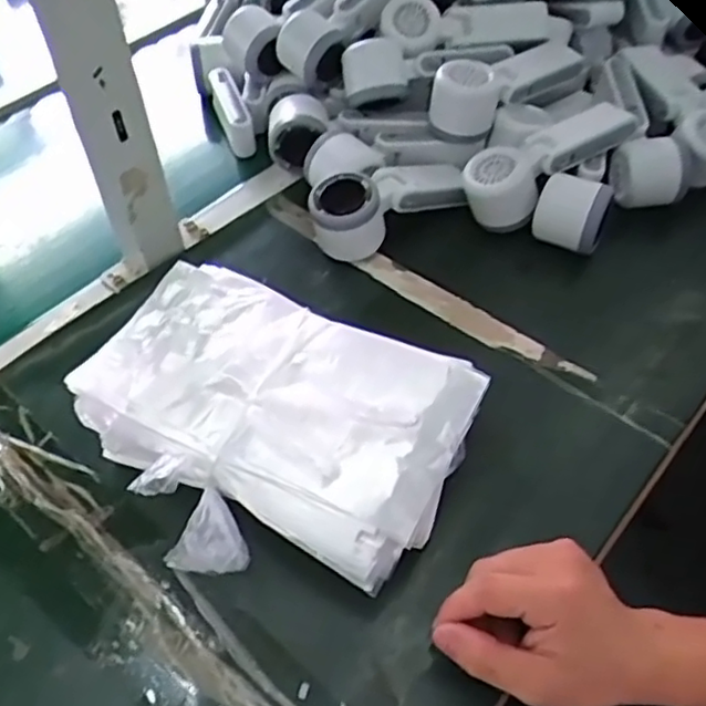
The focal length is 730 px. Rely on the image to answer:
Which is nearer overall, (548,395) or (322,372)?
(322,372)

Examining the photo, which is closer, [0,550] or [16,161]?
[0,550]

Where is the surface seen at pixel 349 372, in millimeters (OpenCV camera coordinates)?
(-3, 13, 480)

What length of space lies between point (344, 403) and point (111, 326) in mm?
221

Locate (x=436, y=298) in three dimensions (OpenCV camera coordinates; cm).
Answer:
(6.9, -4.5, 60.6)

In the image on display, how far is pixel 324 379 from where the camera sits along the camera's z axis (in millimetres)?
473

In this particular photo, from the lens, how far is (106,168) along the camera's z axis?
1.802 feet

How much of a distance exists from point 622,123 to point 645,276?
13.8 centimetres

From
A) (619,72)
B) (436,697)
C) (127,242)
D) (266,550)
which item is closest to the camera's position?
(436,697)

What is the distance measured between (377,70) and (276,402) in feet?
1.282

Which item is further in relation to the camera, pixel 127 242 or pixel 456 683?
pixel 127 242

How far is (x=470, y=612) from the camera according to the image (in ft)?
1.285

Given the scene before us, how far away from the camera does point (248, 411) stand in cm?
45.9

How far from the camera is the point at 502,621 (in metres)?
0.393

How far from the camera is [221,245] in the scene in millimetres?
639

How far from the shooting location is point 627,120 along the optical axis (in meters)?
0.650

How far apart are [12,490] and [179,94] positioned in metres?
0.643

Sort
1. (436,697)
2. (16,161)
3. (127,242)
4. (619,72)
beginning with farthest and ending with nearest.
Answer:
(16,161) → (619,72) → (127,242) → (436,697)

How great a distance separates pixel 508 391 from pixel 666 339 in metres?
0.126

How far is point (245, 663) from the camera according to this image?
42.0cm

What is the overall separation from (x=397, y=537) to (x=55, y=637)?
21.2cm

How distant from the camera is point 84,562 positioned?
0.461m

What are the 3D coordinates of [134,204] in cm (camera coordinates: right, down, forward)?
(-17.1, -11.6, 57.3)
